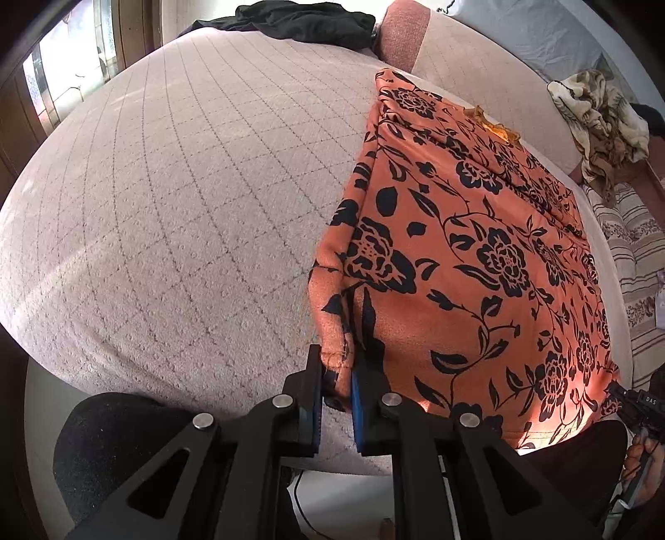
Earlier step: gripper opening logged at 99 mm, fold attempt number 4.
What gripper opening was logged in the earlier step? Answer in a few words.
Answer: 99 mm
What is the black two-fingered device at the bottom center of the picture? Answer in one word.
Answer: Gripper
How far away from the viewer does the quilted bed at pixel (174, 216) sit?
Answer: Roughly 145 mm.
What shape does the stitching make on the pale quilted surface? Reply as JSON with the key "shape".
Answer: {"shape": "diamond"}
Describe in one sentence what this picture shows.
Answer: A black gripper reaches toward an orange cloth with a black floral pattern that is laid on a pale quilted surface, with other fabrics and cushions around the far edge.
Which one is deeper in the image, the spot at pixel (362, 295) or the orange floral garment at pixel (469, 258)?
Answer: The orange floral garment at pixel (469, 258) sits farther back.
